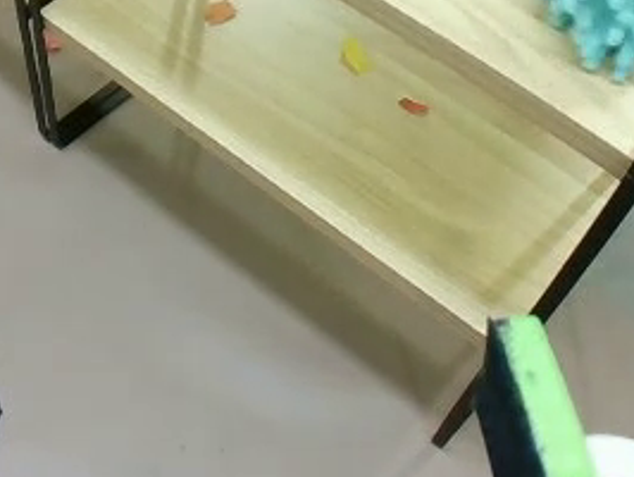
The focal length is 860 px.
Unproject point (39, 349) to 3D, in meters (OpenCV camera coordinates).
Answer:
(-0.204, 0.086, 0.617)

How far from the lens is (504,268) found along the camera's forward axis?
0.52 metres

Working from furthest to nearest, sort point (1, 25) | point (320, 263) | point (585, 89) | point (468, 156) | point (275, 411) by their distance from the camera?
point (1, 25) → point (320, 263) → point (275, 411) → point (468, 156) → point (585, 89)

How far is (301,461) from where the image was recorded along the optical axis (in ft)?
1.98

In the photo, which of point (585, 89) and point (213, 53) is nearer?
point (585, 89)

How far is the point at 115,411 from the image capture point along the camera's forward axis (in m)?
0.60

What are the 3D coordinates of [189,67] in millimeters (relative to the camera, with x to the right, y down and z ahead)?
(-86, -116, 575)

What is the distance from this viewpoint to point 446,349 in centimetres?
66.7

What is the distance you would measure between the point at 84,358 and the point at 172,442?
0.302 ft

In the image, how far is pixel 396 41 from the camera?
61.5 cm

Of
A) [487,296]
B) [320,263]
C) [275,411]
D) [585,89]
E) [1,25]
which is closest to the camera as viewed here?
[585,89]

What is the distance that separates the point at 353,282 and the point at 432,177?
0.518 ft

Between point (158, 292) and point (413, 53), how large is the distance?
10.37 inches

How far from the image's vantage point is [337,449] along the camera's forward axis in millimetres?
612

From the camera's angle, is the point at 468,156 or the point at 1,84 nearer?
the point at 468,156

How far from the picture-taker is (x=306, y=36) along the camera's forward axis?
60.5cm

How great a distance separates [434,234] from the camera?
1.736 ft

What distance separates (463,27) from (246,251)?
35.4cm

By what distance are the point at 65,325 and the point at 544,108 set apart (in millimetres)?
412

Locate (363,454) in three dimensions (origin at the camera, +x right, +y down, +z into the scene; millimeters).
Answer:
(36, 156, 613)

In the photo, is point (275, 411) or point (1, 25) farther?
point (1, 25)

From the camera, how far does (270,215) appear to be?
70.8 cm

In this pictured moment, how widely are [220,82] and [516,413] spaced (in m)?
0.48
